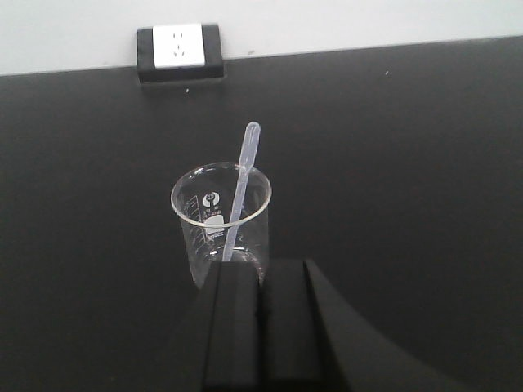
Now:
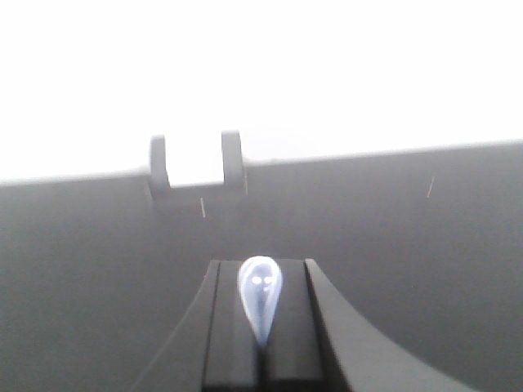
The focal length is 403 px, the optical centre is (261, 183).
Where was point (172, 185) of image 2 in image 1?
[157, 66]
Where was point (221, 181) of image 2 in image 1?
[202, 64]
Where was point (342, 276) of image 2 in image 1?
[307, 129]
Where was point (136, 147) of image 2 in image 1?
[124, 37]
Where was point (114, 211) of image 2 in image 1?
[106, 92]
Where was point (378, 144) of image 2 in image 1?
[346, 41]
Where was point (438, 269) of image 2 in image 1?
[387, 124]
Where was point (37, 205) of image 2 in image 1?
[34, 88]
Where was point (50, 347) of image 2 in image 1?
[58, 174]
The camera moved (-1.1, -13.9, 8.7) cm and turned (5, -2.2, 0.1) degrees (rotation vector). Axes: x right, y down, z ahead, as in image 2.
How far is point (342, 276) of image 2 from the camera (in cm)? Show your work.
In image 1: (307, 129)
Lens distortion: small
Without the rotation = (307, 129) rotated by (-5, 2.2, -0.1) degrees = (322, 164)
Disparity in y = 164 - 276 = -112 px
Pixels from centre = 164 - 183 = -19 px
Depth = (focal length × move down - pixels from centre × move ahead) / disparity = (403 × (-13.9) - (-19) × 8.7) / (-112) = (-5601.7 - (-165.3)) / (-112) = -5436.4 / (-112) = 48.5 cm
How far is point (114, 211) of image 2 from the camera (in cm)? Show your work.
In image 1: (106, 92)
Lens distortion: small
Without the rotation = (106, 92) rotated by (-5, 2.2, -0.1) degrees = (126, 130)
Disparity in y = 130 - 211 = -81 px
Pixels from centre = 130 - 183 = -53 px
Depth = (focal length × move down - pixels from centre × move ahead) / disparity = (403 × (-13.9) - (-53) × 8.7) / (-81) = (-5601.7 - (-461.1)) / (-81) = -5140.6 / (-81) = 63.5 cm
